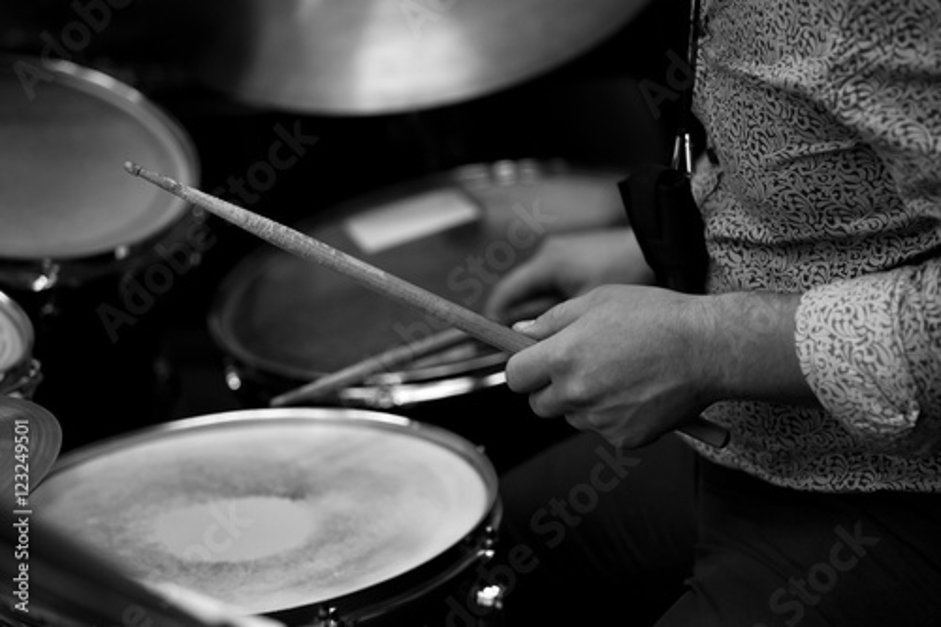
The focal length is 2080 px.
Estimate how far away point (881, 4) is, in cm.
127.9
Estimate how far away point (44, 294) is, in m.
1.836
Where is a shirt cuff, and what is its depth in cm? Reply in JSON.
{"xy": [859, 356], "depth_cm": 129.8}
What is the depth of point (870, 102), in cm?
129.6
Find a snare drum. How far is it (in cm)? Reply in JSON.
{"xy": [290, 511], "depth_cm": 154.1}
